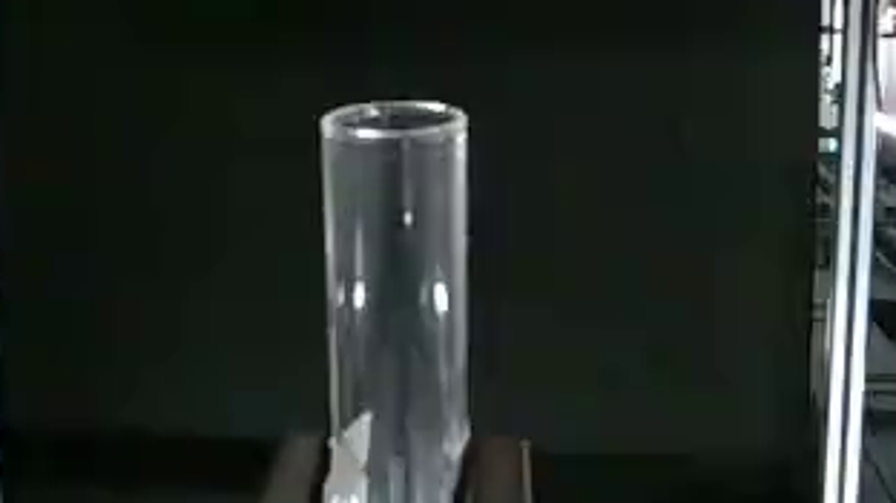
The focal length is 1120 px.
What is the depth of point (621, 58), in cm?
138.7
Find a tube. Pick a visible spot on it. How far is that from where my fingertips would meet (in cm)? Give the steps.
Where the fingertips would meet: pixel (408, 492), depth ~ 15.6 cm
Tube: pixel (394, 156), depth ~ 14.0 cm
Ahead = object depth - fingertip depth = 14.0 - 15.6 = -1.6 cm
Right of the fingertips ~ -0.1 cm
Down from the fingertips ~ -4.7 cm
Total distance = sqrt(ahead**2 + right**2 + down**2) = sqrt((-1.6)**2 + (-0.1)**2 + (-4.7)**2) = 5.0 cm
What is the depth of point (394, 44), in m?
1.414
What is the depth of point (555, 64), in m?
1.397
